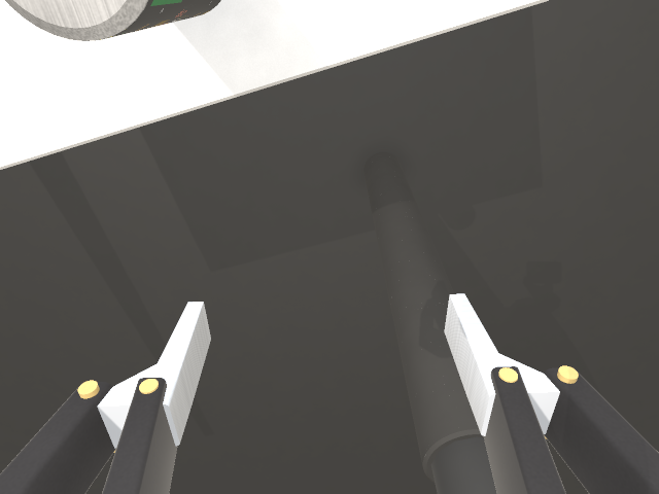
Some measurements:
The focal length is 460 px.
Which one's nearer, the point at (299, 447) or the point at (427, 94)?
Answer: the point at (427, 94)
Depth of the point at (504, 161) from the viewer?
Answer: 1.10 m
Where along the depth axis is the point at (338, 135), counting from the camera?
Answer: 1.06 m
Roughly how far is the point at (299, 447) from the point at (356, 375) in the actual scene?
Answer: 0.39 m
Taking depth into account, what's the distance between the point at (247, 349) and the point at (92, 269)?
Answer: 0.49 m
